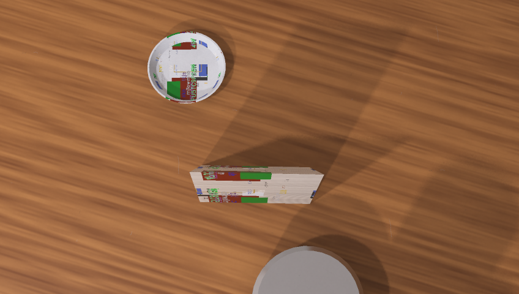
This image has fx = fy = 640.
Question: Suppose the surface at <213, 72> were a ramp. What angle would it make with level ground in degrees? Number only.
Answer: 0

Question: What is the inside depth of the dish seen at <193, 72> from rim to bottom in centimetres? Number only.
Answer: 0.9

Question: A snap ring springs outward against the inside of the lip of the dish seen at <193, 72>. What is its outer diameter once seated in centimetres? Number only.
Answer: 6.4

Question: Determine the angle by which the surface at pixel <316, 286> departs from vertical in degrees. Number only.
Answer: 90

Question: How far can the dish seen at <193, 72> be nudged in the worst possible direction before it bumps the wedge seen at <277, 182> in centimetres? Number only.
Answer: 5.3

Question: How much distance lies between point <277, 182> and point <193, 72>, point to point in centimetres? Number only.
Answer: 15.3

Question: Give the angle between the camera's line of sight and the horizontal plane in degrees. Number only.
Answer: 74

